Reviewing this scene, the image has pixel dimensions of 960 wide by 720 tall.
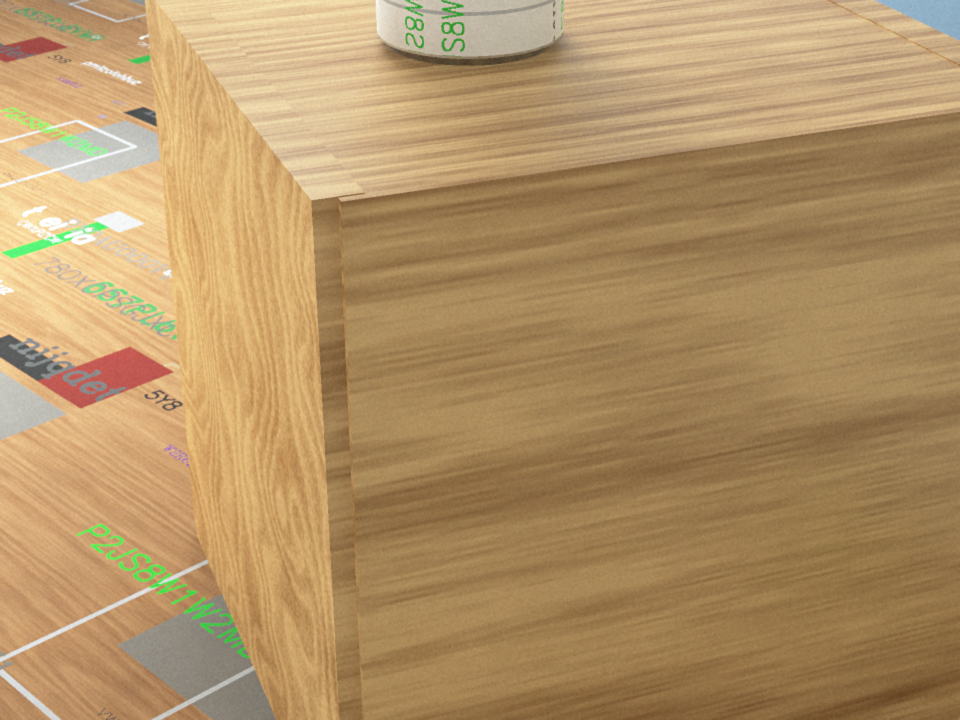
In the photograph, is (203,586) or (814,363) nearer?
(814,363)

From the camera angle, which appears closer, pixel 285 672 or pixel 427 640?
pixel 427 640

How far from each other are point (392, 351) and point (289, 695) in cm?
21.4

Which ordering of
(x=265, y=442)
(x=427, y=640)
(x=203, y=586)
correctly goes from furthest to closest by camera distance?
(x=203, y=586), (x=265, y=442), (x=427, y=640)

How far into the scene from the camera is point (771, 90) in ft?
2.127

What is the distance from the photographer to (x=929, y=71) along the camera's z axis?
667 millimetres

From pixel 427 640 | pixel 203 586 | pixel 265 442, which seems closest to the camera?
pixel 427 640

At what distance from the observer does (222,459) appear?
0.795 meters

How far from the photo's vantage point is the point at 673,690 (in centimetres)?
69.8

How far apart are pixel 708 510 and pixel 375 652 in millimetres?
136

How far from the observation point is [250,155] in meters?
0.629

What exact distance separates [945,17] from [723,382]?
72.5 centimetres

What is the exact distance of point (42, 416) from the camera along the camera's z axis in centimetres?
102.2

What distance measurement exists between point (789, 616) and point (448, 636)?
147 millimetres

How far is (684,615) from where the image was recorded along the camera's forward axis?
683mm

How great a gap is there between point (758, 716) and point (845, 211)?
0.723ft

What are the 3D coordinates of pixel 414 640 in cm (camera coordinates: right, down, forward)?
(-2.4, 10.2, 64.1)

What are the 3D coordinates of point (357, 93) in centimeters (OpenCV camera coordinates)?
(-4.5, -9.8, 64.8)

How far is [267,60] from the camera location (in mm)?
684

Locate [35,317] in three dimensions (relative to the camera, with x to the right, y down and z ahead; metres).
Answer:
(-0.286, -0.027, 1.139)

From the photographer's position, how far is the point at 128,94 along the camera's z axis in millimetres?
1532

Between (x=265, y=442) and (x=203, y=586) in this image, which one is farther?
(x=203, y=586)

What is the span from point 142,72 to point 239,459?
2.975 feet
